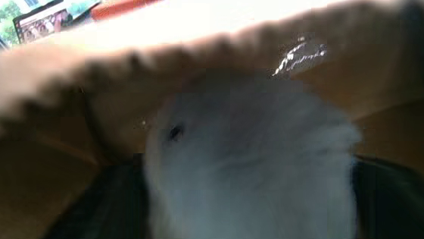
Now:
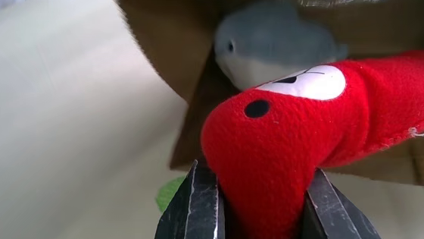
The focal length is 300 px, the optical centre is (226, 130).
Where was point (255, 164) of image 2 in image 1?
moved
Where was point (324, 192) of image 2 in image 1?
on the gripper
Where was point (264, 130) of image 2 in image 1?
moved
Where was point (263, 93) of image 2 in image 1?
moved
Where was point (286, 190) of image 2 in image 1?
moved
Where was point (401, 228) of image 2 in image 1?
out of view
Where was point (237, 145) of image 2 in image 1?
moved
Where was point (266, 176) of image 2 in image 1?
moved
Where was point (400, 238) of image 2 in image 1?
out of view
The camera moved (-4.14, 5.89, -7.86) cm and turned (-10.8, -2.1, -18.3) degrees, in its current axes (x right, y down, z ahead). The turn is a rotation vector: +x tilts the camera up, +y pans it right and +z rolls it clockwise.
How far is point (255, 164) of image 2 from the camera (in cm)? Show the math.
In image 1: it moved, so can't triangulate
Estimated depth ≈ 6.5 cm
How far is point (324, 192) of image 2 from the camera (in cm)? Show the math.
In image 1: it moves with the camera, so can't triangulate
Estimated depth ≈ 6.8 cm
